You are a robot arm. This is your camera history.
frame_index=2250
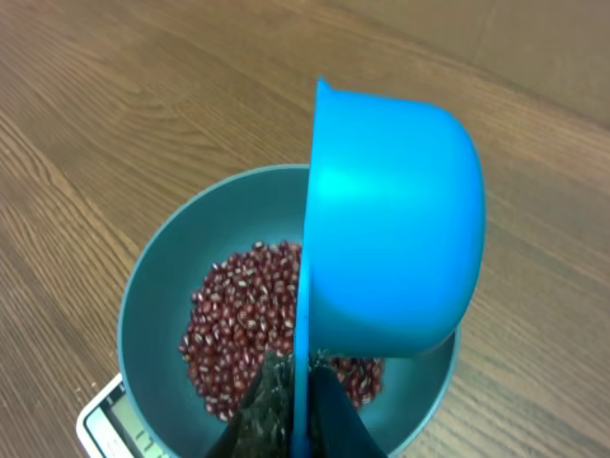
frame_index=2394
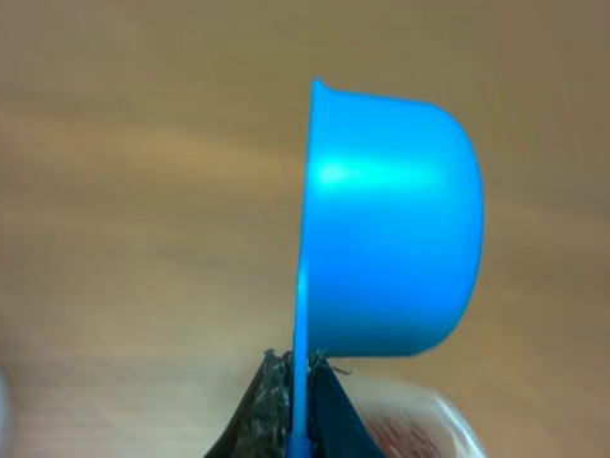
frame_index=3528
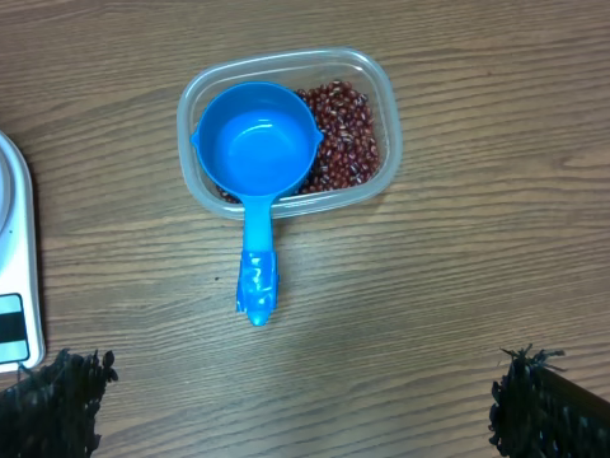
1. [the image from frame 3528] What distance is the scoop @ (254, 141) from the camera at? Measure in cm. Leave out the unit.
33.6
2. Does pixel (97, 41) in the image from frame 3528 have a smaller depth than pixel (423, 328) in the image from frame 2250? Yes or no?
no
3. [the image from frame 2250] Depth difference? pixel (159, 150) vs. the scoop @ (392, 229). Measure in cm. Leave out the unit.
30.5
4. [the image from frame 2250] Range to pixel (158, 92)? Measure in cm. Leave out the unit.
44.7
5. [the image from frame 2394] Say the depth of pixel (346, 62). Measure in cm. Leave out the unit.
38.5
